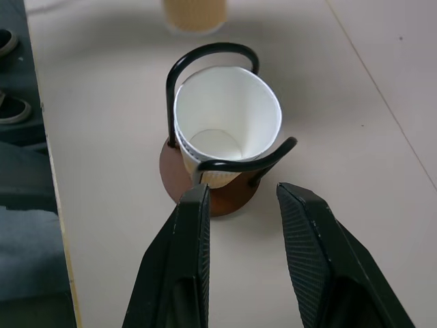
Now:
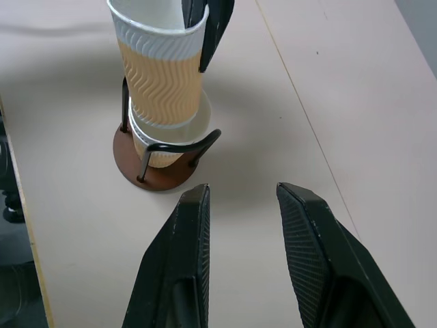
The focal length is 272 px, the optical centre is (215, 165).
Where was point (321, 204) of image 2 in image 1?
on the gripper
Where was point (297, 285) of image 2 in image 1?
on the gripper
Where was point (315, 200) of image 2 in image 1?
on the gripper
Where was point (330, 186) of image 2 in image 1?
out of view
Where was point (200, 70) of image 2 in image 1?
moved
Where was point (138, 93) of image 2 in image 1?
moved
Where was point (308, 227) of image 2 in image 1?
on the gripper
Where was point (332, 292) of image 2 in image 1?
on the gripper
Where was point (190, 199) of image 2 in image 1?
on the gripper
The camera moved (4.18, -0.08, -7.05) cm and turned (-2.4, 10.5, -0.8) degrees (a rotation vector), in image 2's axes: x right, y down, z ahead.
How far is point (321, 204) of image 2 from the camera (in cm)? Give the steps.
Match in image 1: it moves with the camera, so can't triangulate
Estimated depth ≈ 7.6 cm
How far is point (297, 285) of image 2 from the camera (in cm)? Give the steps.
Match in image 1: it moves with the camera, so can't triangulate
Estimated depth ≈ 8.0 cm
